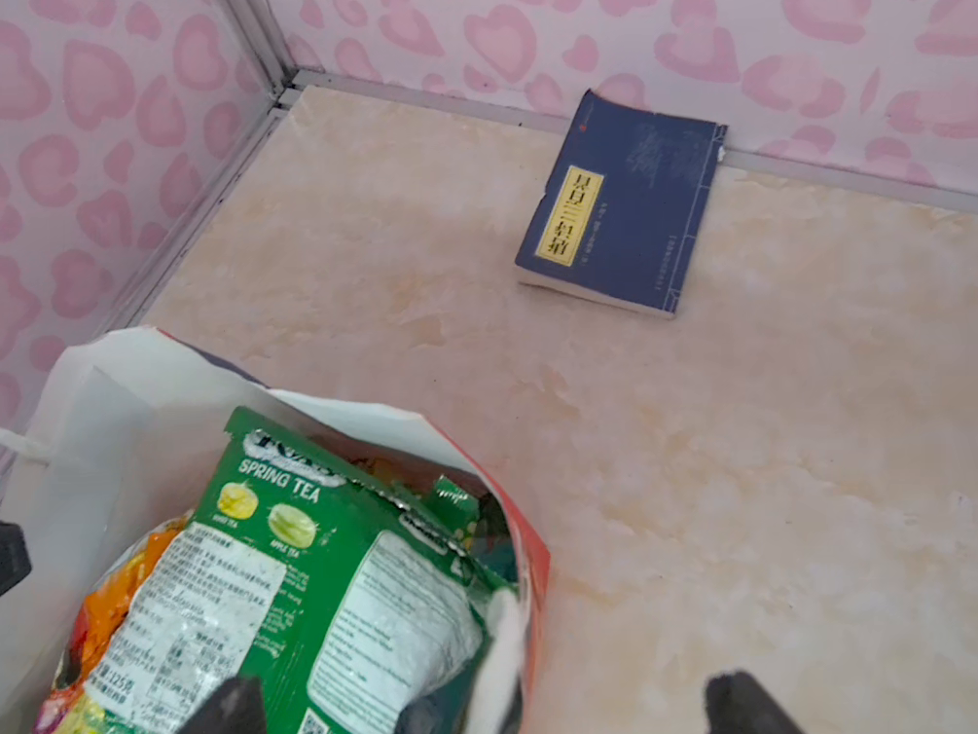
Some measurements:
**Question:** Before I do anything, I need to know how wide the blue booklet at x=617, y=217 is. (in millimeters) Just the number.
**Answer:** 126

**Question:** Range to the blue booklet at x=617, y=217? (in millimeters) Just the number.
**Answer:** 532

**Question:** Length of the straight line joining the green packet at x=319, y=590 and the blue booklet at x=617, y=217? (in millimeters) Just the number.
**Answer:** 390

